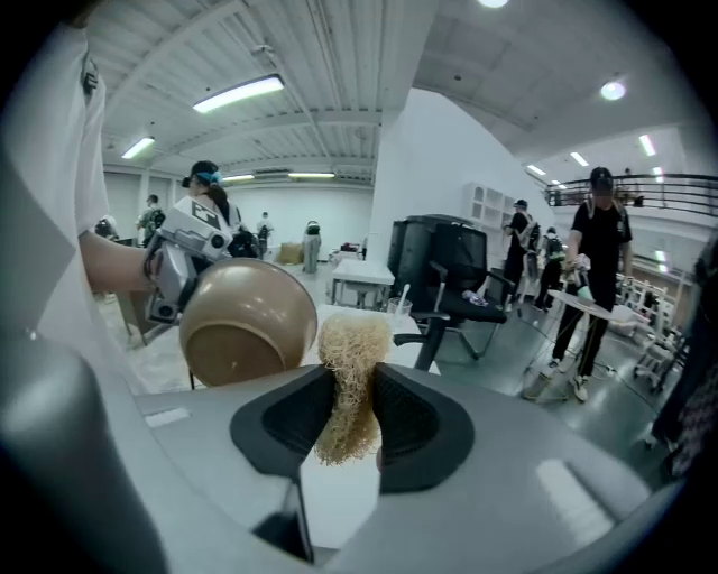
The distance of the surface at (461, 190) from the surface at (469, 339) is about 7.7 ft.
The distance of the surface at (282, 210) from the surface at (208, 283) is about 18.5 ft.
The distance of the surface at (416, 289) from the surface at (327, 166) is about 12.8 ft.
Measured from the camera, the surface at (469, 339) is 4.4 ft away.
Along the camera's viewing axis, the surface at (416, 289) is 5.0 ft out.
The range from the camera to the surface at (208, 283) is 0.3 ft.
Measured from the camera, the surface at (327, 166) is 12.3 ft away.
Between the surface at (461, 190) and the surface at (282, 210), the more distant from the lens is the surface at (282, 210).
